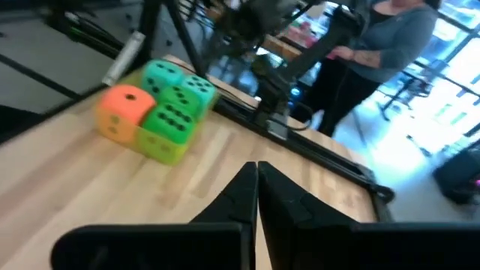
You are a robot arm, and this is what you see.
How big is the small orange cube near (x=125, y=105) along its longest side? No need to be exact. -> roughly 106 mm
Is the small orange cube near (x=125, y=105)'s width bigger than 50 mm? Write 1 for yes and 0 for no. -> 1
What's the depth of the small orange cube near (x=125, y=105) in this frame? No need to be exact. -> roughly 423 mm
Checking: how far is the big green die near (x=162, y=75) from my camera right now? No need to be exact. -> roughly 551 mm
